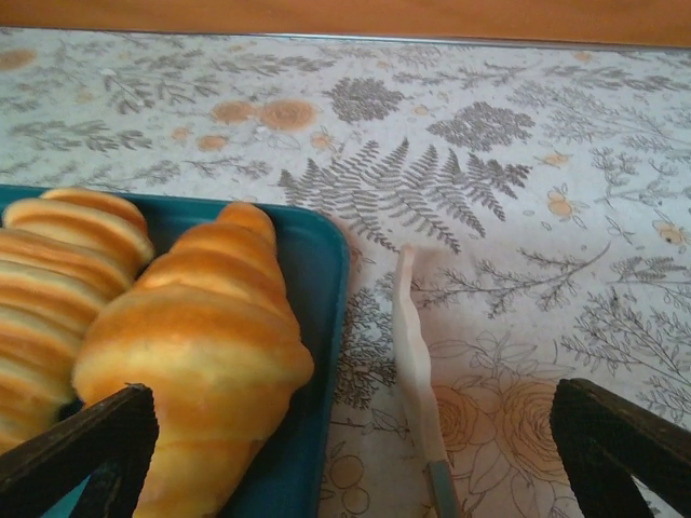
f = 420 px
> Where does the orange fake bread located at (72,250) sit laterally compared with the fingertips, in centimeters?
Left: 11.2 centimeters.
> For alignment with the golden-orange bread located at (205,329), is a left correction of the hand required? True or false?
True.
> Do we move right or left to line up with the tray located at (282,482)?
Left.
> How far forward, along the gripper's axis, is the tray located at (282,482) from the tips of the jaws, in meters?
Approx. 0.026 meters.
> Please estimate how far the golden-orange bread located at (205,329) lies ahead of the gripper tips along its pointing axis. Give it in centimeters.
Approx. 3.6 centimeters.
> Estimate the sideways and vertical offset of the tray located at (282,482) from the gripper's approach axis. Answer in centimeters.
Left: 2.5 centimeters / down: 6.5 centimeters.
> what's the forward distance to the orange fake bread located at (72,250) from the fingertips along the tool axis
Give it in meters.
Approx. 0.080 meters.
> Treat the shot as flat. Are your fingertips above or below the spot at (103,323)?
Below.
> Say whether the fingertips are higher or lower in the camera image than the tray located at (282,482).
Higher.
